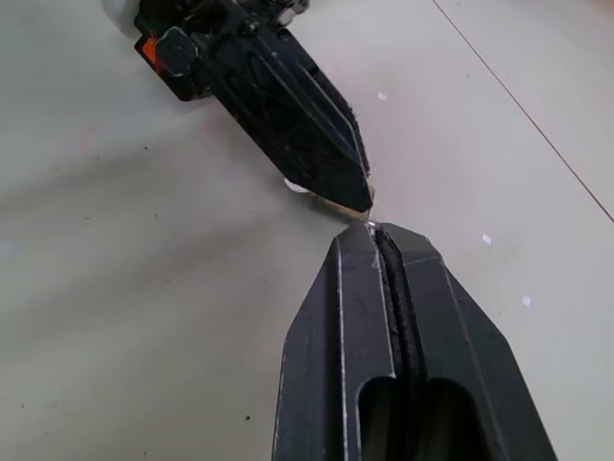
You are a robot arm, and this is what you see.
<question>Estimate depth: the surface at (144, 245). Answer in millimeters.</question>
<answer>157 mm</answer>
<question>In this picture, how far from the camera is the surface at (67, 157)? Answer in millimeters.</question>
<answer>160 mm</answer>
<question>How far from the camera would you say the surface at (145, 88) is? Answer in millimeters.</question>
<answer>183 mm</answer>
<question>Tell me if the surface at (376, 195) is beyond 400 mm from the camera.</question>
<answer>nope</answer>
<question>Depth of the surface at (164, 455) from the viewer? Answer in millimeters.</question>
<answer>131 mm</answer>
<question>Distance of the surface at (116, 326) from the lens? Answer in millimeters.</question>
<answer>142 mm</answer>
